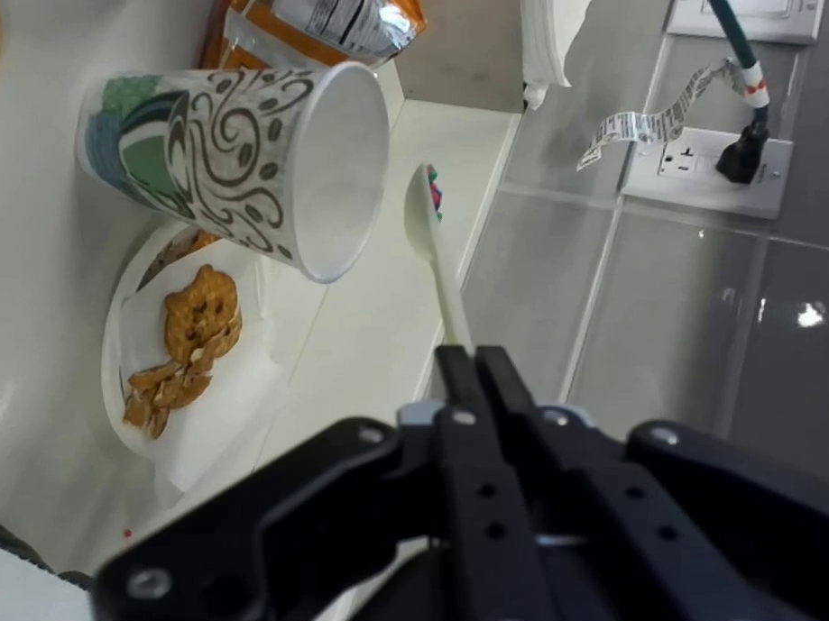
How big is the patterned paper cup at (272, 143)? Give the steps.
True size ≈ 12.2 cm
Opposite edges: (118, 75), (382, 192)
Apparent size = sqrt((382 - 118)^2 + (192 - 75)^2) = 289 px
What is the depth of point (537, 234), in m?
0.54
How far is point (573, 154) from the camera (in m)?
0.56
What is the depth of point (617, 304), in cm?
50.4
